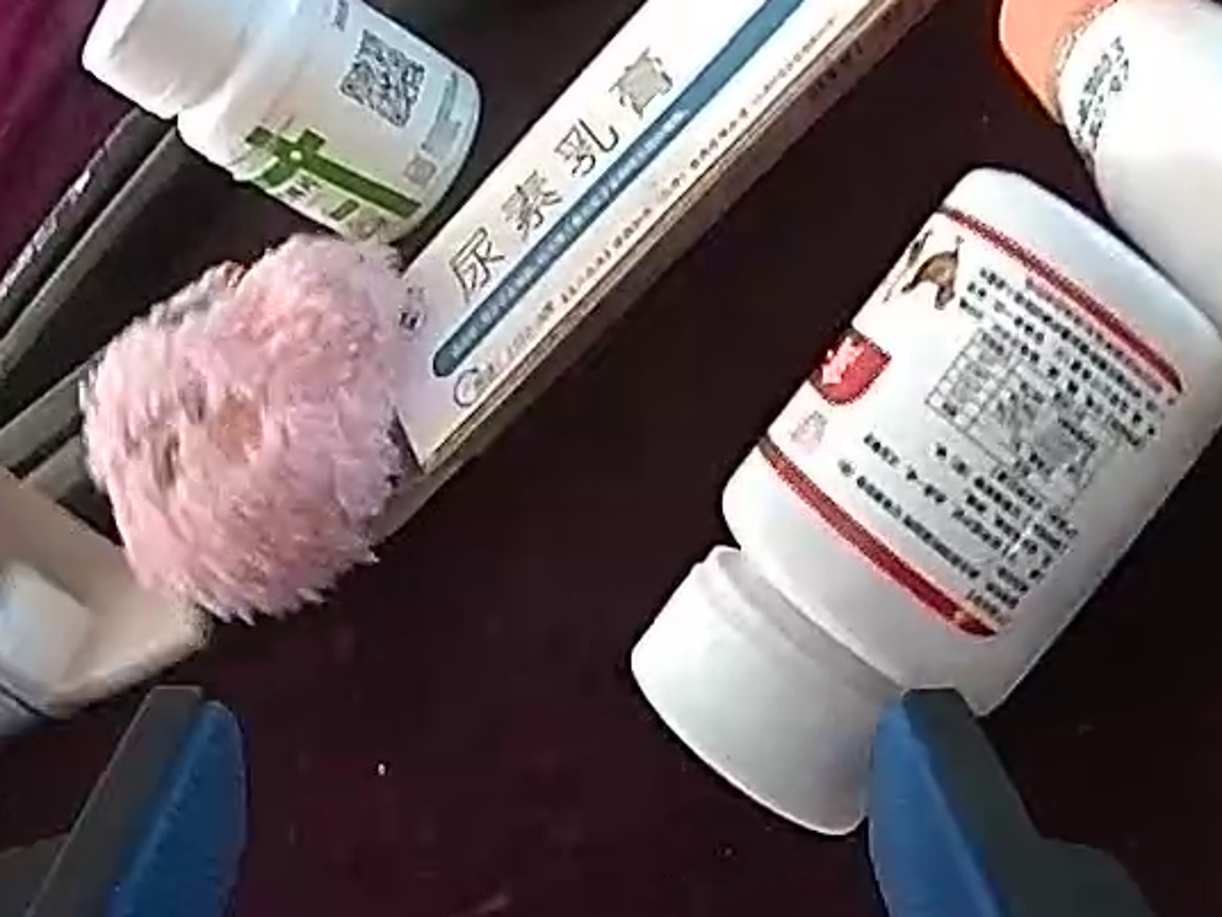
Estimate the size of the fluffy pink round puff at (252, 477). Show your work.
Physical size ≈ 4.8 cm
Edges: (233, 262), (266, 619)
Size in the image = √((266 − 233)² + (619 − 262)²) = 359 px
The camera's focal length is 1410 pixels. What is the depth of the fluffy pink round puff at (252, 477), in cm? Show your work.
Depth = focal length × physical size / size in the image = 1410 × 4.8 / 359 = 18.9 cm
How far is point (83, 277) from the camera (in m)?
0.26
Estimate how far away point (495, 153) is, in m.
0.21
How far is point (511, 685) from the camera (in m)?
0.18
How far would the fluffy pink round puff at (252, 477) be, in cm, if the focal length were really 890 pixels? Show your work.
Depth = focal length × physical size / size in the image = 890 × 4.8 / 359 = 11.9 cm
